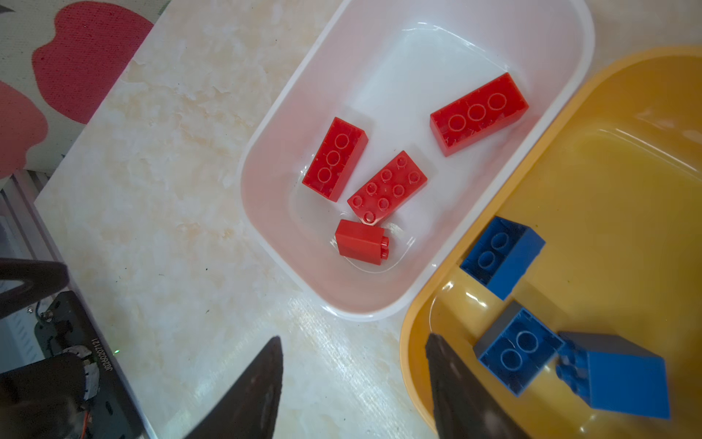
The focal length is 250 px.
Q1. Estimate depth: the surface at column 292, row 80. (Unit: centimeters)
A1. Approximately 18.8 cm

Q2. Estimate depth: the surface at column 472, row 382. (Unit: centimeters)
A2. Approximately 7.0 cm

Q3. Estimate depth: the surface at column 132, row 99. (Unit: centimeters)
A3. Approximately 32.7 cm

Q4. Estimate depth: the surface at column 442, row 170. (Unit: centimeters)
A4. Approximately 21.5 cm

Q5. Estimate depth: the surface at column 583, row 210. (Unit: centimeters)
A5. Approximately 18.6 cm

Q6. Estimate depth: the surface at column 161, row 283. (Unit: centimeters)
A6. Approximately 28.7 cm

